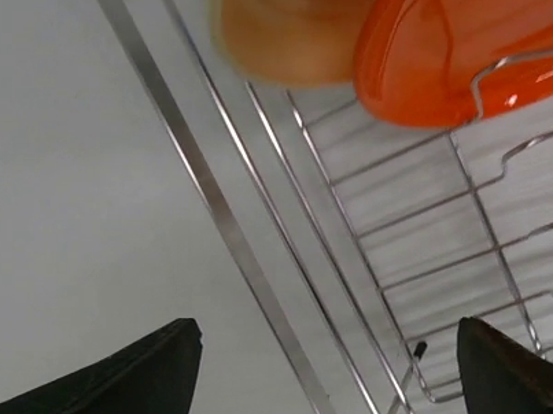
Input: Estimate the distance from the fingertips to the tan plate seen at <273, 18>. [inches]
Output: 3.5 inches
